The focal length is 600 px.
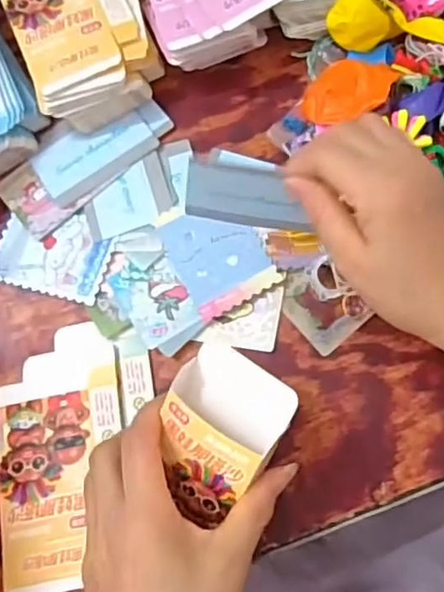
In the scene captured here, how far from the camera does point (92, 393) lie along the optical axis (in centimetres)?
42.1

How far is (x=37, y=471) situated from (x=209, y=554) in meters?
0.150

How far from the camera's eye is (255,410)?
34.2 cm

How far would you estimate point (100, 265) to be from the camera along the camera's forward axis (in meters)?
0.443

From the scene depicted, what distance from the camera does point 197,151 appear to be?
0.458 m

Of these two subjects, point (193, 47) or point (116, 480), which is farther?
point (193, 47)

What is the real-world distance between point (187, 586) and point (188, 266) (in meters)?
0.205

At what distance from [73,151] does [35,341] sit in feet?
0.482

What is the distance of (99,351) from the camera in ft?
1.415

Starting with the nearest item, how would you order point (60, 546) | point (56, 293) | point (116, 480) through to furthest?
point (116, 480) < point (60, 546) < point (56, 293)

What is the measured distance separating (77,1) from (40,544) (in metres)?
0.378

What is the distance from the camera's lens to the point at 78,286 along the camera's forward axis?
44.3cm

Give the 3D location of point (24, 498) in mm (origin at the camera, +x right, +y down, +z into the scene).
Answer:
(-125, 129, 415)

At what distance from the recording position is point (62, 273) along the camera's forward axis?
17.63 inches

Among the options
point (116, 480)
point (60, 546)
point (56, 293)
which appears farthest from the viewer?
point (56, 293)

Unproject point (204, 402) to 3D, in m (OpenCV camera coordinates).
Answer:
(-0.009, 0.061, 0.355)

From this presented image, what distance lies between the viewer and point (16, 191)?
47.2cm

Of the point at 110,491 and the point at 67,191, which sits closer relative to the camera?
the point at 110,491

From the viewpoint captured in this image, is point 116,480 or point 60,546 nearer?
point 116,480

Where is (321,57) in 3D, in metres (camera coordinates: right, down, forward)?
(0.076, -0.184, 0.443)

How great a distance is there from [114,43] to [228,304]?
20.7 cm

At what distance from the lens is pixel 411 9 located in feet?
1.477
